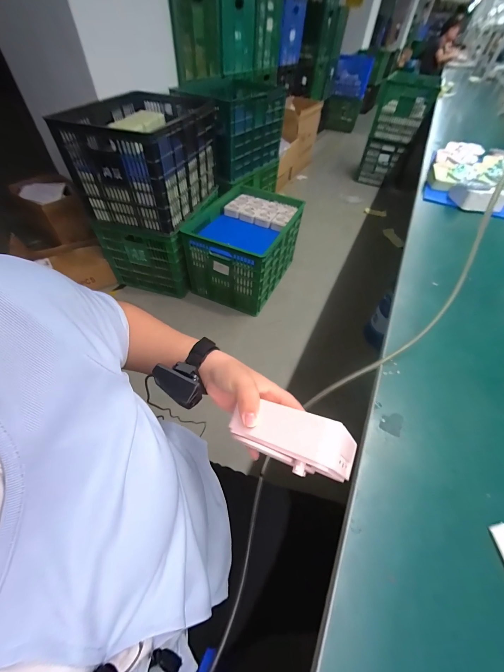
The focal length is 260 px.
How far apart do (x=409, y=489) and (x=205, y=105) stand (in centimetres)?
153.5

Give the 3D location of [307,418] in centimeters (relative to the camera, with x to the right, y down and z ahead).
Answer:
(5.6, 8.2, 26.1)

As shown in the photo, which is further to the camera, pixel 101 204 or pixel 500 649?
pixel 101 204

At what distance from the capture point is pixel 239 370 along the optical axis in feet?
1.061

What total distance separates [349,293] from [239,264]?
0.777 metres

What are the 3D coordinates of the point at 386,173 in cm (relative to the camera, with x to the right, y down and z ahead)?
(120.0, -144.9, 232.4)

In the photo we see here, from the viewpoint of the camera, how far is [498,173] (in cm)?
86.0

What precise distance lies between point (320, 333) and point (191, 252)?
3.162 feet

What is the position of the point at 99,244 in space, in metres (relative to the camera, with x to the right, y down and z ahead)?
(-0.813, -0.487, 1.389)

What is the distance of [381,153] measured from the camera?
2246 mm

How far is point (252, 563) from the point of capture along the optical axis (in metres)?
0.425

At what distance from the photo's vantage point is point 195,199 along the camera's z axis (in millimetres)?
1362

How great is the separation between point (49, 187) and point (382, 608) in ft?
7.215

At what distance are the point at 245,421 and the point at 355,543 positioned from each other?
185 mm

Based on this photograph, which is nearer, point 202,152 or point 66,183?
point 202,152

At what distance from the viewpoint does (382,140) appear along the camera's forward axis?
215.8cm

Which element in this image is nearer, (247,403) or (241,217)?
(247,403)

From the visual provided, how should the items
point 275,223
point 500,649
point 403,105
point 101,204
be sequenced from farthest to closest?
point 403,105, point 275,223, point 101,204, point 500,649

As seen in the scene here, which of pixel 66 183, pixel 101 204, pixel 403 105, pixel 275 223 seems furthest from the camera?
pixel 403 105

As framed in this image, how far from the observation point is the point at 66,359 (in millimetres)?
201

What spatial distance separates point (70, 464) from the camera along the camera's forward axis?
0.188 m

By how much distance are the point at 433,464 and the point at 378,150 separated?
2.729 m

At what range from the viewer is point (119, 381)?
0.248 meters
